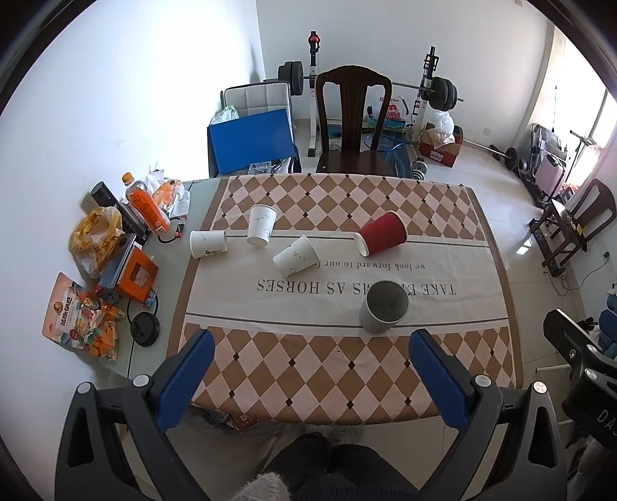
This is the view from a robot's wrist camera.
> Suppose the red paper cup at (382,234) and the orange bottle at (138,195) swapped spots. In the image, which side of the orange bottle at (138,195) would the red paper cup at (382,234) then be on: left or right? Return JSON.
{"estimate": "left"}
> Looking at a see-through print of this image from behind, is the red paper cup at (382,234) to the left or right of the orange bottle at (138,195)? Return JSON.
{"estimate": "left"}
